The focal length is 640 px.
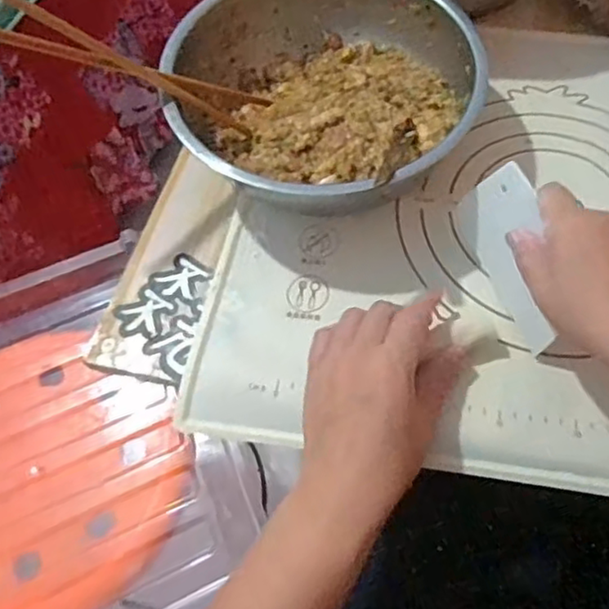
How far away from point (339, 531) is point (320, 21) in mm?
404

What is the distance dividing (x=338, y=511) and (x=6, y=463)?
1.458 feet

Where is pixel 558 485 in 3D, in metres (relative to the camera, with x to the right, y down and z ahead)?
(0.155, 0.109, 0.390)

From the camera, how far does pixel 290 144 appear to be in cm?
47.4

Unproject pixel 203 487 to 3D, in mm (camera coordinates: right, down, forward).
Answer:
(-92, 169, 643)

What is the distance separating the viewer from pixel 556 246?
34.6 centimetres

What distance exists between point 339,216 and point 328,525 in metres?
0.230

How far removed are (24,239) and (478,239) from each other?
646 millimetres

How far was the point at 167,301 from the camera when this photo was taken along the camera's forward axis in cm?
47.1

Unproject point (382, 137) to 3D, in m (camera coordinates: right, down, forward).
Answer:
(0.059, -0.126, 0.472)

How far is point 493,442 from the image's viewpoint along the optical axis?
40.1 cm

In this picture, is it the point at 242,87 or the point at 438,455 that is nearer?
the point at 438,455

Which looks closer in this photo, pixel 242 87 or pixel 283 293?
pixel 283 293

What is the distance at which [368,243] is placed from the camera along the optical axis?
18.60 inches

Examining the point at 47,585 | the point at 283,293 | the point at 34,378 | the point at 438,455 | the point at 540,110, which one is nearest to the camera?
the point at 438,455

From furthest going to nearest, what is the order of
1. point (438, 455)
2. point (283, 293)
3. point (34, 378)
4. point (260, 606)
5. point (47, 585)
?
point (34, 378) > point (47, 585) > point (283, 293) > point (438, 455) > point (260, 606)

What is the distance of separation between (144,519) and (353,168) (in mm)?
388

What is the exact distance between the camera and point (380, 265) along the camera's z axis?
464 mm

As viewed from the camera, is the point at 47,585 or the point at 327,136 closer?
the point at 327,136

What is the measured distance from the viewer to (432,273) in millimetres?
456

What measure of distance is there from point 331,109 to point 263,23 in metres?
0.106

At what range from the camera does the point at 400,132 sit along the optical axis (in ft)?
1.587

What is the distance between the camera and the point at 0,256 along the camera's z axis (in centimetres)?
84.8
